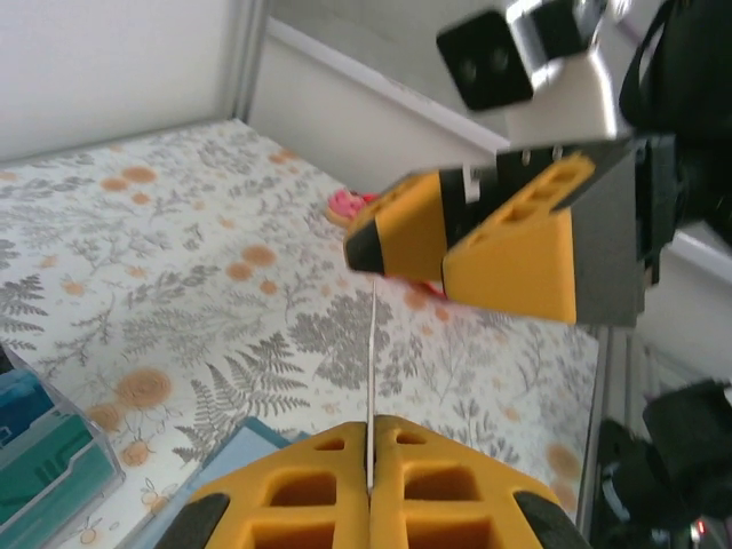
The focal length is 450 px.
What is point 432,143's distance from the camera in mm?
775

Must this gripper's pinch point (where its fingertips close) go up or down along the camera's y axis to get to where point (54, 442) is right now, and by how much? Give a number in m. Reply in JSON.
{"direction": "down", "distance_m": 0.068}

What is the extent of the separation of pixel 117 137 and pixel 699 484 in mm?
832

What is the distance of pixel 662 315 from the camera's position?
688mm

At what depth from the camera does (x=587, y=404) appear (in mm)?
541

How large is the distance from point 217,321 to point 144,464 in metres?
0.15

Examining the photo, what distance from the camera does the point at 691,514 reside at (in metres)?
0.38

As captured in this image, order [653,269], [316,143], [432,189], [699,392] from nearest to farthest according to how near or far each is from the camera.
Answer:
[653,269], [432,189], [699,392], [316,143]

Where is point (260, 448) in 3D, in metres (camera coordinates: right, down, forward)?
(-0.080, 0.138, 0.356)

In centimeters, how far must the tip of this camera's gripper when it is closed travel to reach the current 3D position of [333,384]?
35.2

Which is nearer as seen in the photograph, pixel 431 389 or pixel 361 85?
pixel 431 389

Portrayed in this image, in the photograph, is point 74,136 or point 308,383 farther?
point 74,136

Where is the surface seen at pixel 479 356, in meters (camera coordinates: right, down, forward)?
(0.143, 0.098, 0.542)

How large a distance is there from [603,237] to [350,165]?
2.508 ft

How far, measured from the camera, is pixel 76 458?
0.28m

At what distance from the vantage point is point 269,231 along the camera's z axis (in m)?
0.59

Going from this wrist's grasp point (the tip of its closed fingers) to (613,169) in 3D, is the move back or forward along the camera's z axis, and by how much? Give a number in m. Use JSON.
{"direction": "forward", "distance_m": 0.043}

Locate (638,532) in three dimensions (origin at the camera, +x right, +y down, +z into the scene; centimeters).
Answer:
(25.3, 23.5, 40.6)

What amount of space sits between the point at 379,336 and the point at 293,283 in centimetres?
11.8

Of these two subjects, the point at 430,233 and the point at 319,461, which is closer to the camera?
the point at 319,461

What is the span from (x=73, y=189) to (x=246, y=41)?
41.9cm

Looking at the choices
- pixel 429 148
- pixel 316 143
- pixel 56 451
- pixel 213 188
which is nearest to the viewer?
pixel 56 451

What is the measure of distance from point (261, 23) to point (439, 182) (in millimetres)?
695

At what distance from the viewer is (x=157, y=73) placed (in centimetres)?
69.8

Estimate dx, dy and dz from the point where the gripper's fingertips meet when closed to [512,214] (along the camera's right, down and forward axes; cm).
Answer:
(4.8, -5.5, 5.4)

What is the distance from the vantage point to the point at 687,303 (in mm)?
665

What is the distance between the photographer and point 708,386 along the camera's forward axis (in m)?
0.38
